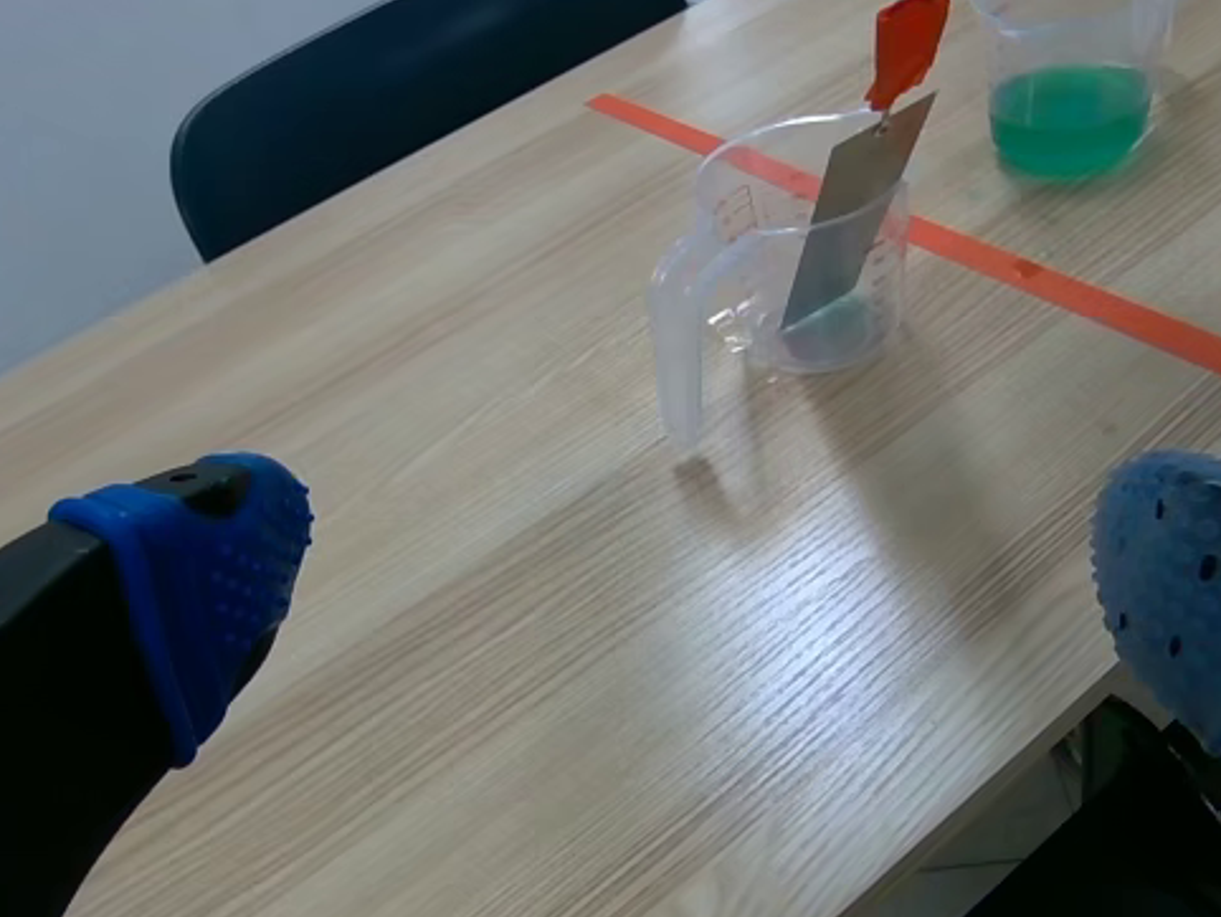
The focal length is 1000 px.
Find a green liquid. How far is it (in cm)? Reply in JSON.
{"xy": [1062, 120], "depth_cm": 48.2}
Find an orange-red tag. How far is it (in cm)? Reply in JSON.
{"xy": [910, 26], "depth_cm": 31.2}
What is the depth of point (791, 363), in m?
0.444
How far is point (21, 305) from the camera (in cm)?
92.6
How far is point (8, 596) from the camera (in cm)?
7.6
